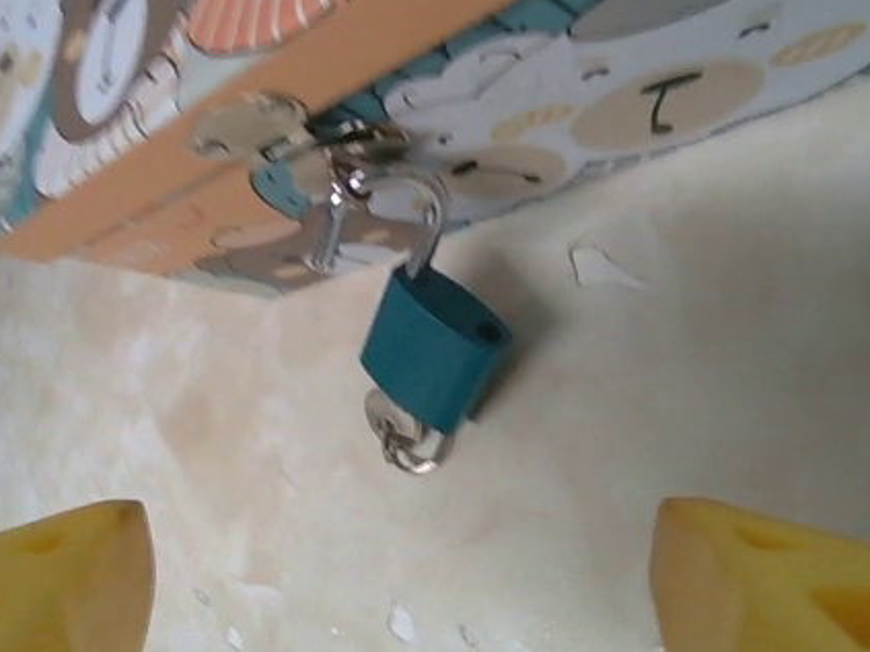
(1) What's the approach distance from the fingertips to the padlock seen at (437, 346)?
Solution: 50mm
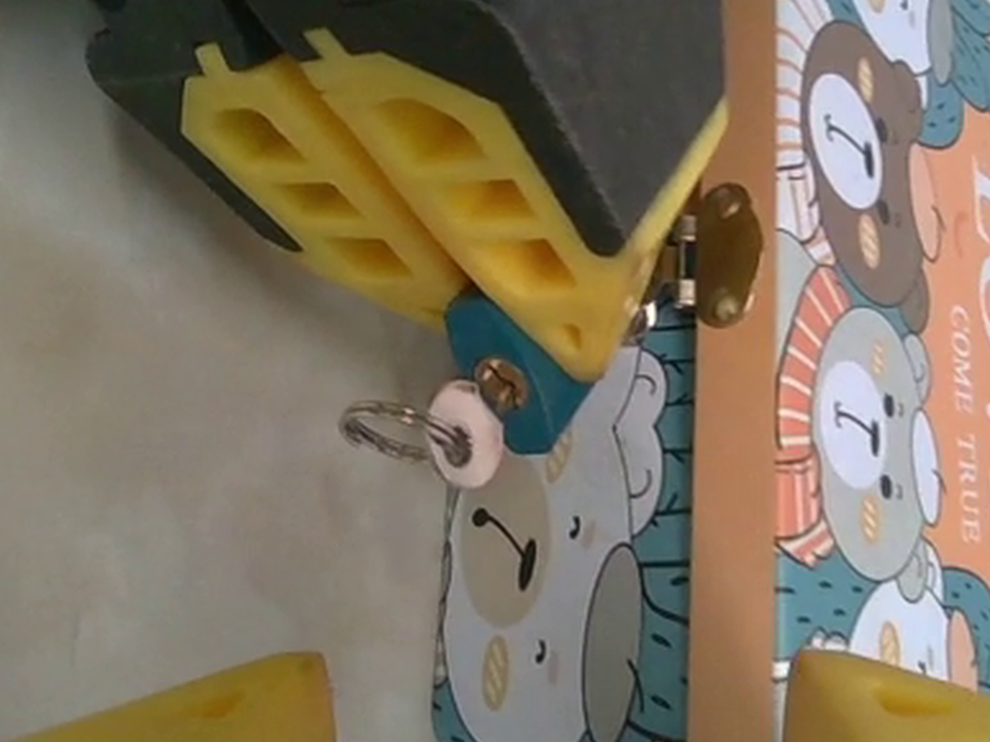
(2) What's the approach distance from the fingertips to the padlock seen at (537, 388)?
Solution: 49mm
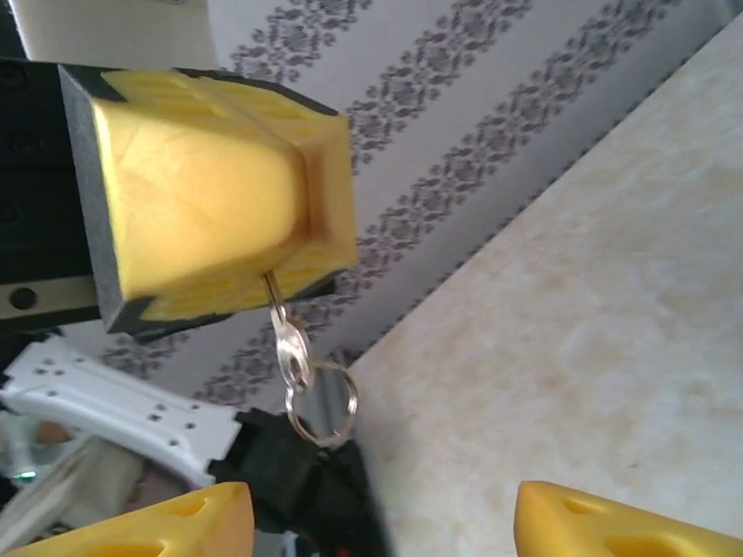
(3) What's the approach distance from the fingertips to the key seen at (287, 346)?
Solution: 15mm
